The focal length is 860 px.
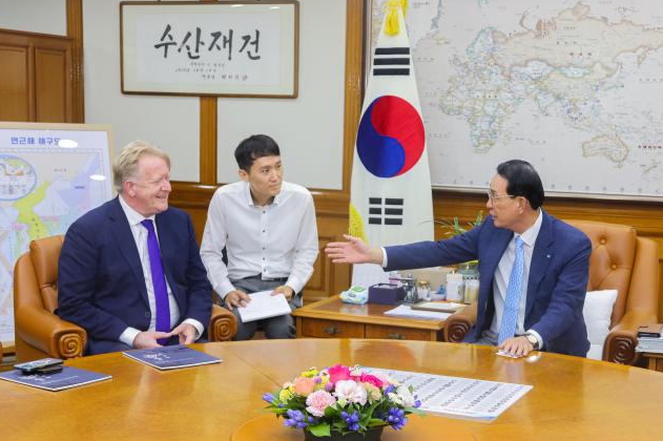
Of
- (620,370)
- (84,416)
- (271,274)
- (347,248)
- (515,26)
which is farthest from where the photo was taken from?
(515,26)

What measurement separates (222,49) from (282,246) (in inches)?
76.8

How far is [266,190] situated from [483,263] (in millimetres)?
1196

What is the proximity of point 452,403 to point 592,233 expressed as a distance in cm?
224

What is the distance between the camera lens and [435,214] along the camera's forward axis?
531 cm

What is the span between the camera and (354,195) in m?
5.02

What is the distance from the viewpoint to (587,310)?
3865 millimetres

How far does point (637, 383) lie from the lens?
242cm

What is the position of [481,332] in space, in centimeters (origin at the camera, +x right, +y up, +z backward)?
(60, -45, -346)

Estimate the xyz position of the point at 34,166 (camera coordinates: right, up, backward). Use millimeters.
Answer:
(-1469, 267, -4263)

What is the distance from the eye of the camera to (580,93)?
4.92 meters

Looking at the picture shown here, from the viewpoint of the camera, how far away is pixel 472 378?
2.43 m

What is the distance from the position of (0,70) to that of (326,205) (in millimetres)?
2212

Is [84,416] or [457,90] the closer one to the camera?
[84,416]

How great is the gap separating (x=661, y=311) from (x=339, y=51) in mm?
2484

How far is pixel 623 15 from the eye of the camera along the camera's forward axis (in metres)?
4.80

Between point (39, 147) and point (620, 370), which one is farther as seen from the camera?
point (39, 147)

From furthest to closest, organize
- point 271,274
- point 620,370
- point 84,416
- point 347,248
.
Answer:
point 271,274 > point 347,248 > point 620,370 > point 84,416

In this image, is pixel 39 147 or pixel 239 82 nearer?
pixel 39 147

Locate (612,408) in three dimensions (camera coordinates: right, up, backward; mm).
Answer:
(705, -474, -2169)

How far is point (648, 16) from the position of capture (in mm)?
4761

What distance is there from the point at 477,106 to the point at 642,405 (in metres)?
3.13

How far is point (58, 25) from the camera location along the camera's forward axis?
5930mm
